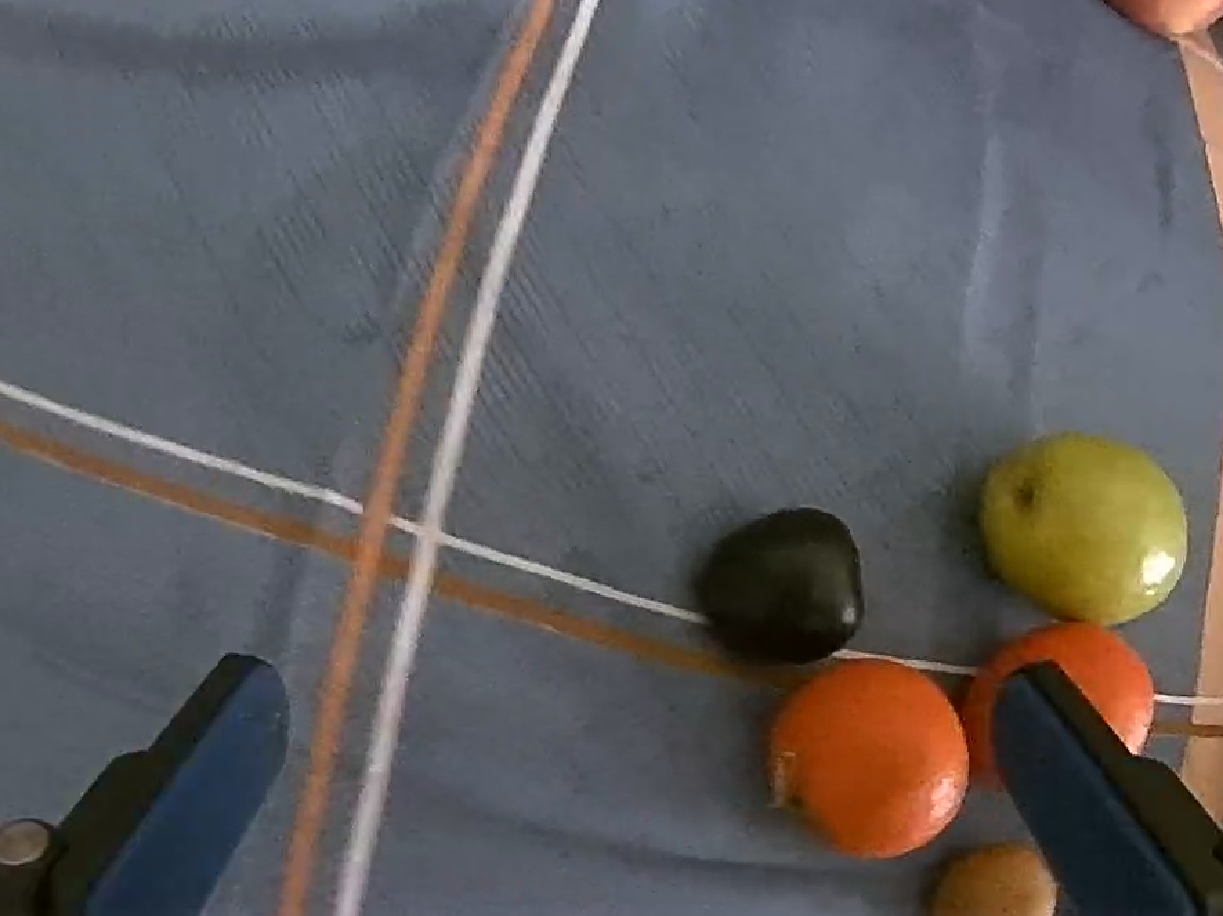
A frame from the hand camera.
**Which side of the green fruit seen at (1082, 522), right or left as the camera sees it, would you poke so that it slides closer to the dark fruit seen at (782, 585)?
A. right B. left**
A. right

**Of the green fruit seen at (1082, 522) and the dark fruit seen at (782, 585), how many sit further left in the photo than the dark fruit seen at (782, 585): none or one?
A. none B. one**
A. none

